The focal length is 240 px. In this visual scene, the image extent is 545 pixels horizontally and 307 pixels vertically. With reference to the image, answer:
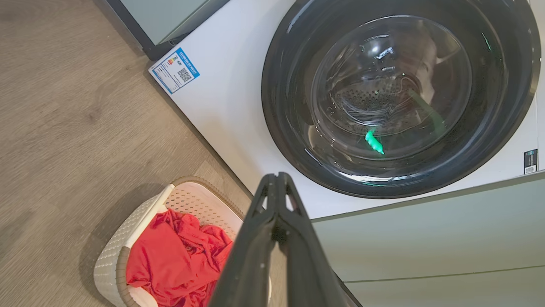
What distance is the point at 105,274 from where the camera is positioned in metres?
0.350

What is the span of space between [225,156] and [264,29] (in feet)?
1.199

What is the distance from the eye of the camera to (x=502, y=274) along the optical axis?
2.420ft

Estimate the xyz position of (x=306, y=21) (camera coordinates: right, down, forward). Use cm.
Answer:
(5.7, -22.3, 40.3)

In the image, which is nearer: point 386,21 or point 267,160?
point 386,21

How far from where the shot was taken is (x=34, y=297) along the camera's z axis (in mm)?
342

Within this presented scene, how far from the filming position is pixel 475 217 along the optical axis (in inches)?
24.43

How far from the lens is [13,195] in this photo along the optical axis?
35.5cm

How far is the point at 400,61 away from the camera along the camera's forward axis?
0.438 meters

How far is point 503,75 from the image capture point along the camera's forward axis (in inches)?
14.58

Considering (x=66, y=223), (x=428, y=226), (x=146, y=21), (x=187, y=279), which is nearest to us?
(x=66, y=223)

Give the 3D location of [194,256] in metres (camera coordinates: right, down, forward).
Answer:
(-0.157, 0.207, 0.494)

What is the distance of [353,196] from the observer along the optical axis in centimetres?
59.7

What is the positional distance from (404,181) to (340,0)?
0.406m

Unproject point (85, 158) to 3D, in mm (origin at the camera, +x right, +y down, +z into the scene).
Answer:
(-343, 9, 451)

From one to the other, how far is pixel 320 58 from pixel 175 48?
1.036 ft

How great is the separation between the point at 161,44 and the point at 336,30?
38.5 cm

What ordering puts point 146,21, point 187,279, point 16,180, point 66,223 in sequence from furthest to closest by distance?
1. point 146,21
2. point 187,279
3. point 66,223
4. point 16,180

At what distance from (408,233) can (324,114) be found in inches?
19.40

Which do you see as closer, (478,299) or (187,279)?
(187,279)

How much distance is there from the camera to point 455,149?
480 millimetres

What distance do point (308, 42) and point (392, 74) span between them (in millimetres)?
175
